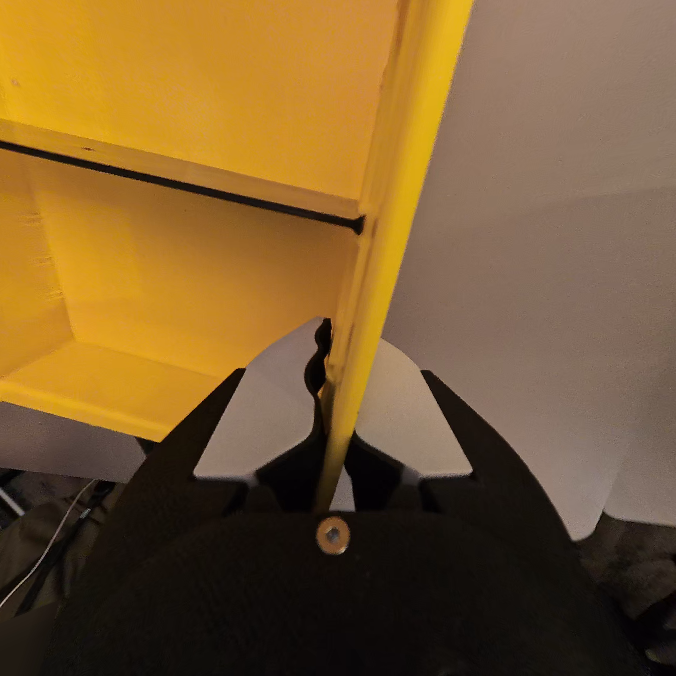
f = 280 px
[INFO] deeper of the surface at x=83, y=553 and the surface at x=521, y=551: The surface at x=83, y=553.
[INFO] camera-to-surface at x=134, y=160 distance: 4.7 inches.
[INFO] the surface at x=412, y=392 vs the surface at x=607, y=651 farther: The surface at x=412, y=392.
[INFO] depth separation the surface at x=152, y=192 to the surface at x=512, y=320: 1.2 inches.
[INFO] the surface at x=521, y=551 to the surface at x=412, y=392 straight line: 1.7 inches.
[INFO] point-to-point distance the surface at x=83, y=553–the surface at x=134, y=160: 22.1 inches.
